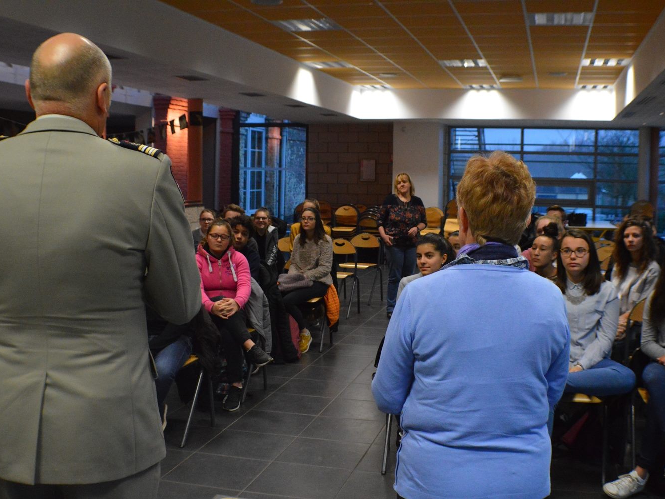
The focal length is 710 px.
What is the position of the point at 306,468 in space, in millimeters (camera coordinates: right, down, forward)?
(-136, 1127, 3657)

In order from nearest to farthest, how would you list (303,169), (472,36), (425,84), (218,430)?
(218,430), (472,36), (425,84), (303,169)

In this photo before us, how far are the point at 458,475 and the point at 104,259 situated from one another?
792 millimetres

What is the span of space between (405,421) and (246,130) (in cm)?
1594

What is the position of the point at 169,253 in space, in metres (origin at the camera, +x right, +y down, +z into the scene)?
(-0.29, 0.01, 1.27)

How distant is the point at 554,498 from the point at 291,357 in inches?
110

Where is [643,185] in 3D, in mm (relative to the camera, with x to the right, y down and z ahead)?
(6318, -1293, 14560)

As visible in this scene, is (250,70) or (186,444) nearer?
(186,444)

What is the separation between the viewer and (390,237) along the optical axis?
766 centimetres

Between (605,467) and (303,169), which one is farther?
(303,169)

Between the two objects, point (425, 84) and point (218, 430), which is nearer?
point (218, 430)

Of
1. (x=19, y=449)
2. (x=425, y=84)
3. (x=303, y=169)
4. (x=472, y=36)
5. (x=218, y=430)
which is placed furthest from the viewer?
(x=303, y=169)

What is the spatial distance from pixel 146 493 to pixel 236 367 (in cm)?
342

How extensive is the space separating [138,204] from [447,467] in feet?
2.57

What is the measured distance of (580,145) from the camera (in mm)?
15289

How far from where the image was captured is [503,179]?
1.48m

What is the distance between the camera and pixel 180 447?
3.92m

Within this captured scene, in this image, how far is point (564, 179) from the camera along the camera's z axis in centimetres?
1536

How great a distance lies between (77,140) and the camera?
4.11 ft

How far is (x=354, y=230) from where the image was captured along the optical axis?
513 inches

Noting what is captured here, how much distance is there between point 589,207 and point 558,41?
7574 mm

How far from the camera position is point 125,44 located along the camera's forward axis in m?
6.45

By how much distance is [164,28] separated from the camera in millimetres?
7014
